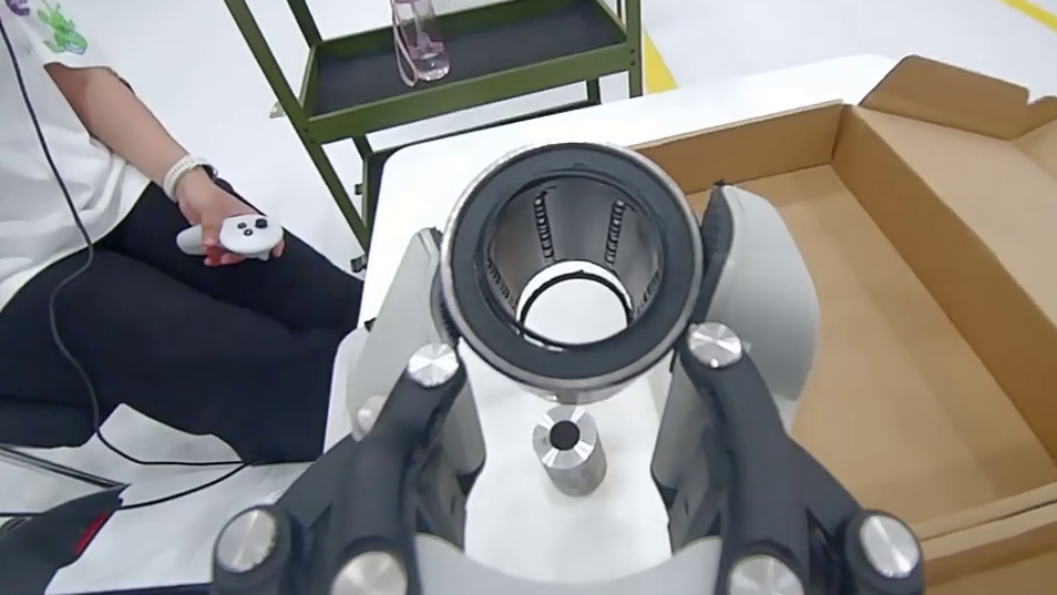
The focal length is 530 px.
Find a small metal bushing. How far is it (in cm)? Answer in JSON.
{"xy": [567, 436], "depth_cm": 30.3}
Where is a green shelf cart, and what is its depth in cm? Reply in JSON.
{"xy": [557, 38], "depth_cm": 112.2}
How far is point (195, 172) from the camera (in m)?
0.64
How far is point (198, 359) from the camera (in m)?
0.59
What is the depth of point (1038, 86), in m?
1.49
